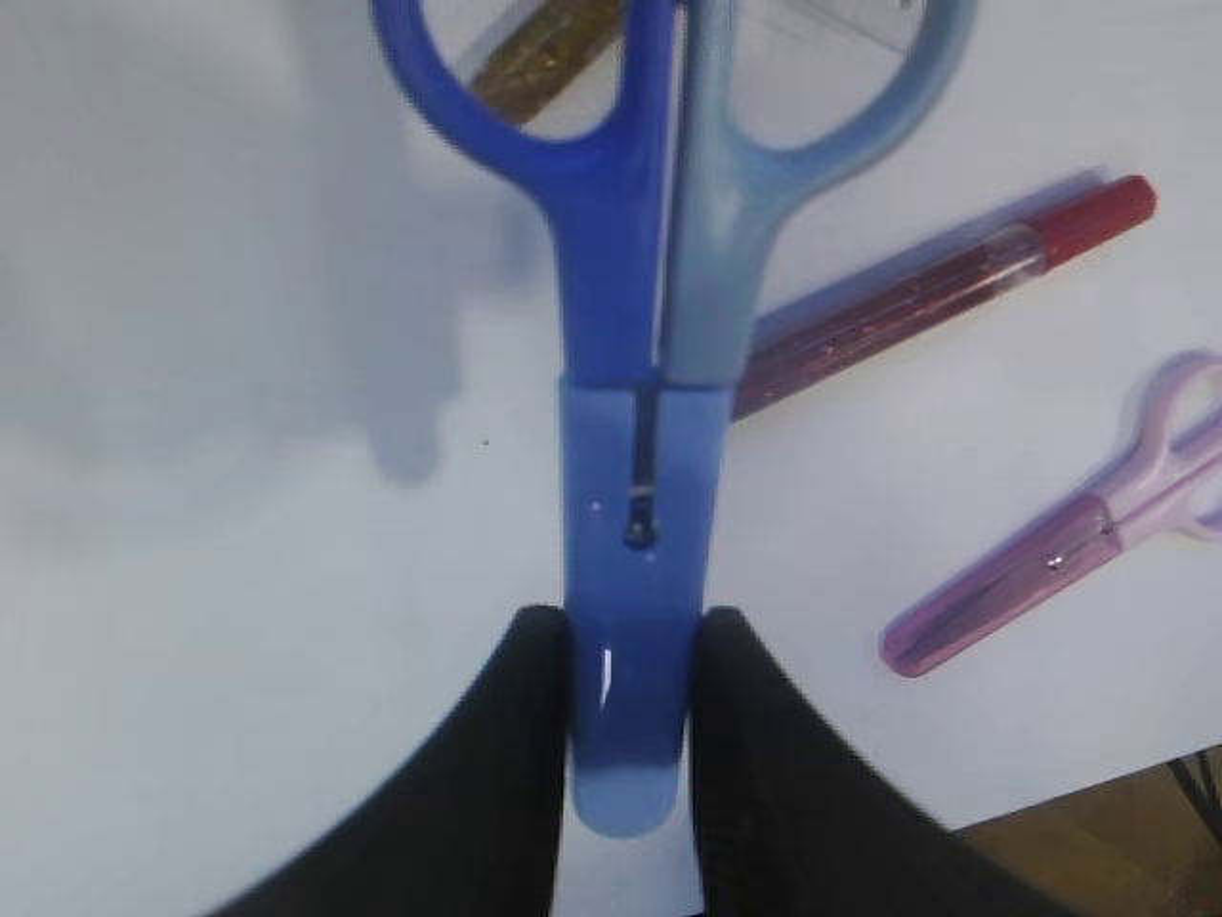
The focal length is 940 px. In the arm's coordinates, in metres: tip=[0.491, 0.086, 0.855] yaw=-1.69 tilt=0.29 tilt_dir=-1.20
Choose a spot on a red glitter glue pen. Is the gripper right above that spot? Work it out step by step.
Red glitter glue pen: at (1033, 247)
Going straight down, the gripper lands at: (630, 674)
Error right in the picture ≈ 0.118 m
Error up in the picture ≈ 0.049 m
Picture right, in the arm's axes = (cos(yaw), sin(yaw)) = (cos(-1.69), sin(-1.69)) = (-0.119, -0.993)
Picture up, in the arm's axes = (-sin(yaw), cos(yaw)) = (0.993, -0.119)
Move = error right · picture right + error up · picture up = 0.118 · (-0.119, -0.993) + 0.049 · (0.993, -0.119) = (0.035, -0.123) m
New position = tip + move = (0.491, 0.086) + (0.035, -0.123) = (0.526, -0.037) m
Length of the move = √(0.035² + (-0.123)²) = 0.128 m
Lined up (within 0.02 m)? 0.128 ≥ 0.02, so no
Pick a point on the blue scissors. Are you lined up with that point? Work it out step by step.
Blue scissors: at (646, 386)
Going straight down, the gripper lands at: (630, 674)
Error right in the picture ≈ -0.004 m
Error up in the picture ≈ 0.040 m
Picture right, in the arm's axes = (cos(yaw), sin(yaw)) = (cos(-1.69), sin(-1.69)) = (-0.119, -0.993)
Picture up, in the arm's axes = (-sin(yaw), cos(yaw)) = (0.993, -0.119)
Move = error right · picture right + error up · picture up = -0.004 · (-0.119, -0.993) + 0.040 · (0.993, -0.119) = (0.040, -0.001) m
New position = tip + move = (0.491, 0.086) + (0.040, -0.001) = (0.531, 0.085) m
Length of the move = √(0.040² + (-0.001)²) = 0.040 m
Lined up (within 0.02 m)? 0.040 ≥ 0.02, so no
